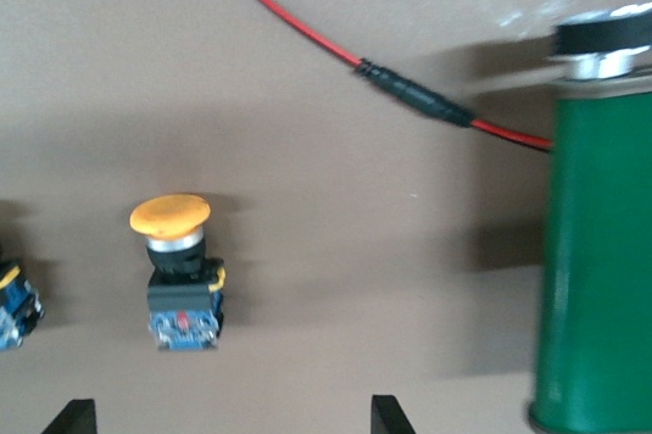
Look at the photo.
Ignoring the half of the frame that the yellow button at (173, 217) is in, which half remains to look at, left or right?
right
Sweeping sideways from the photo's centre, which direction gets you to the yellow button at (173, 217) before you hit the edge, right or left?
left
